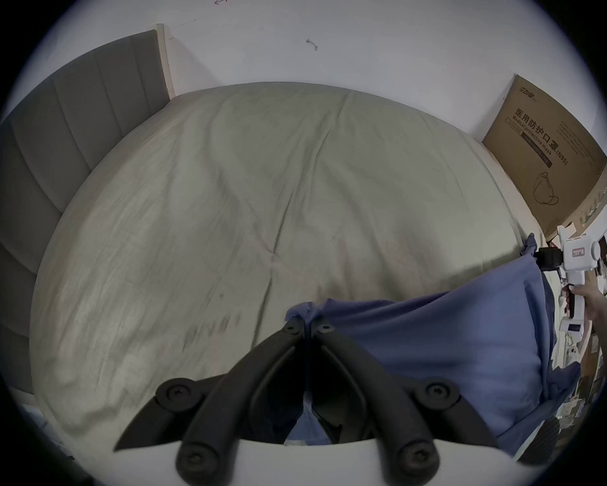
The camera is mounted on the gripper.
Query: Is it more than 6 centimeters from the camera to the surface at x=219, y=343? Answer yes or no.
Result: Yes.
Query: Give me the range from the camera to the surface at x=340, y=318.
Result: About 14.1 centimeters.
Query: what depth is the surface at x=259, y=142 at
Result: About 26.2 centimeters.
